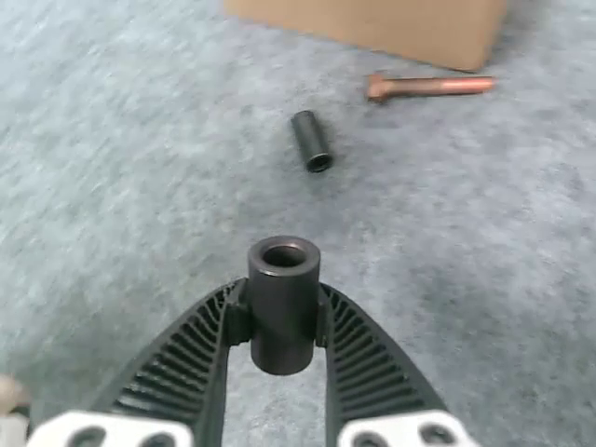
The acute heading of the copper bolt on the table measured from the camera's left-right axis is 4 degrees.
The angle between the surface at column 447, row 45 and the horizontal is 89 degrees.
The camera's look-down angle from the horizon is 67 degrees.
